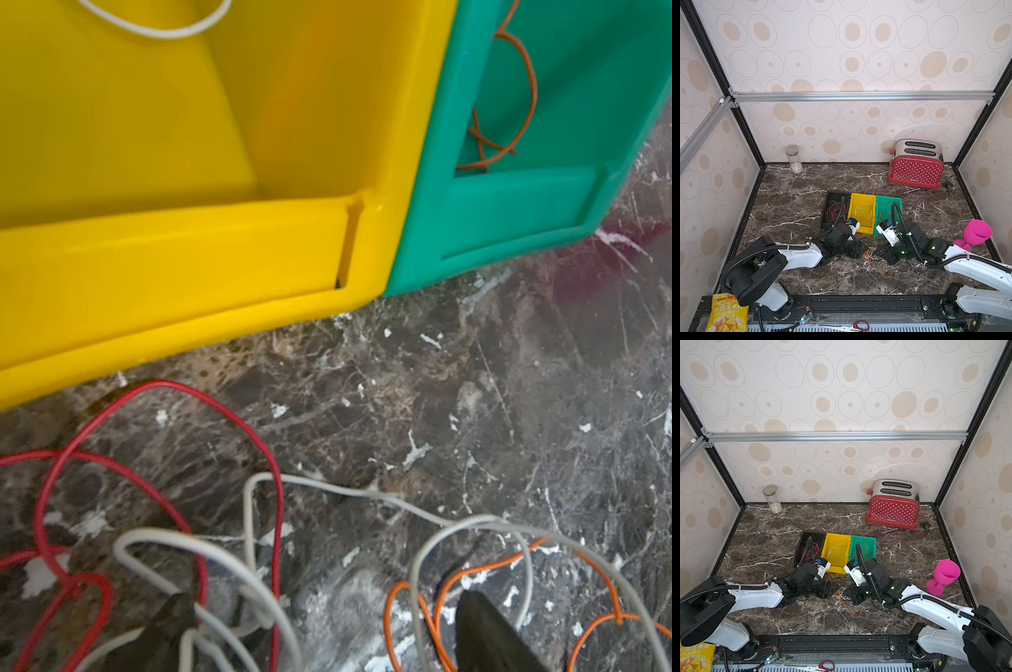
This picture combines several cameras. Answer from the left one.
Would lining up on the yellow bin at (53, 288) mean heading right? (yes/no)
no
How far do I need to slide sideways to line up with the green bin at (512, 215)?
right 6.1 centimeters
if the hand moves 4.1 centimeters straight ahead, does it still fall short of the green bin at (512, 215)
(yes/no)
yes
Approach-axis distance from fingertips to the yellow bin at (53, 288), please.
0.6 centimeters
